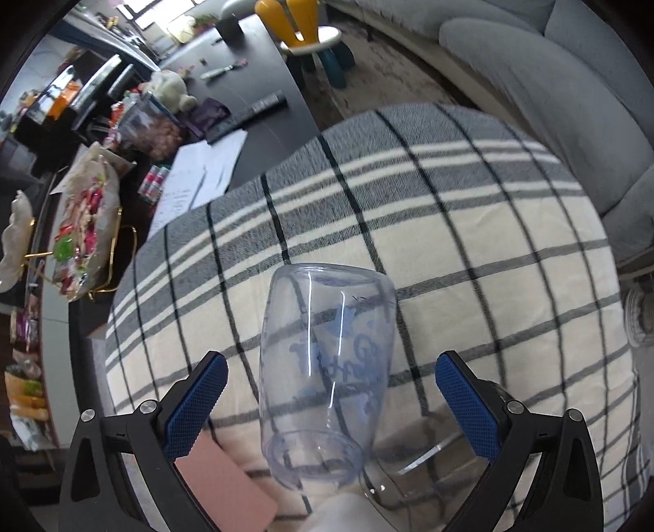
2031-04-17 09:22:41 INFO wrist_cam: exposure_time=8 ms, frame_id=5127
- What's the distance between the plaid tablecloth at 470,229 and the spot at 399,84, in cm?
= 104
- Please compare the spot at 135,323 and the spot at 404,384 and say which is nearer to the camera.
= spot at 404,384
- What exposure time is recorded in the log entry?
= The recorded exposure time is 8 ms.
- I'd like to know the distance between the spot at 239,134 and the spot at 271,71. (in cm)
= 22
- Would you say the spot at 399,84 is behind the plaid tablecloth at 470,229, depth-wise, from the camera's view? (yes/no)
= yes
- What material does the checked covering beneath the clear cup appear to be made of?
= Woven fabric
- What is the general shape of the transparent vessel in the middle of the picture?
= Roughly cylindrical
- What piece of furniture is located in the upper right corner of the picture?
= A grey sofa
